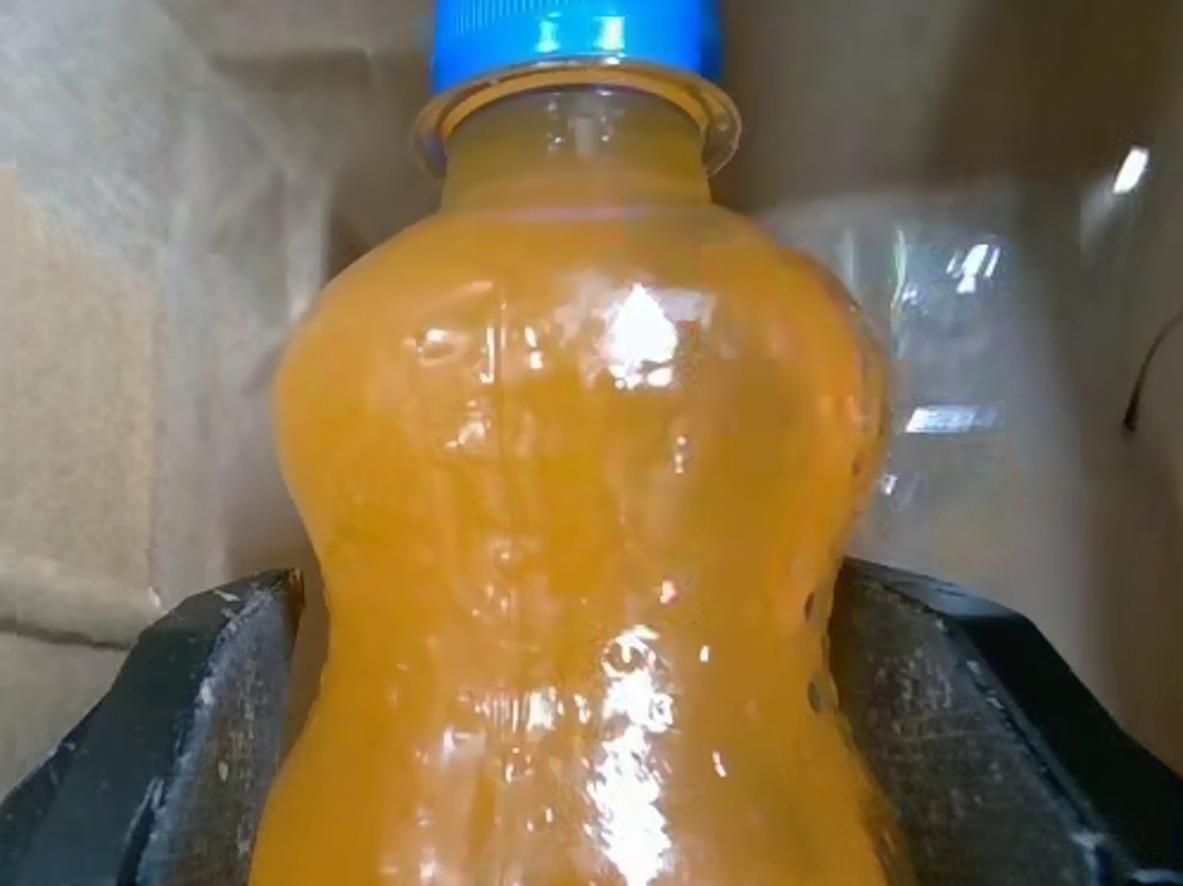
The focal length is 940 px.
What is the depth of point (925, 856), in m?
0.079
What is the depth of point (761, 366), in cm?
7.8
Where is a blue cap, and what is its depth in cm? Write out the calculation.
Position in the image: (523, 1)
Edges: (434, 17), (717, 3)
Size in pixels = √((717 - 434)² + (17 - 3)²) = 283 px
Actual size ≈ 2.7 cm
Distance from the camera = focal length × actual size / size in pixels = 940 × 2.7 / 283 = 9.0 cm
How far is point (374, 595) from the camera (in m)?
0.083
